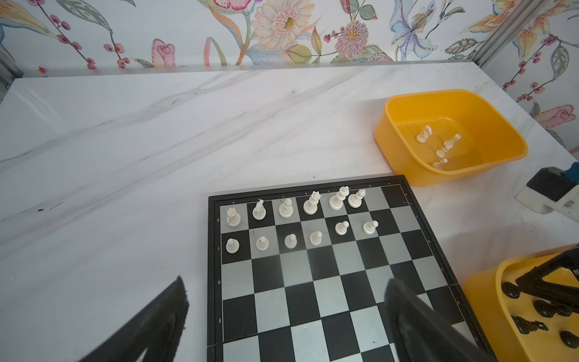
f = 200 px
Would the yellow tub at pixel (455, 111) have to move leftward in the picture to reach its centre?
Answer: Yes.
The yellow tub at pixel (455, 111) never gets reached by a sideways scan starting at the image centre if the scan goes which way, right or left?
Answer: Left.
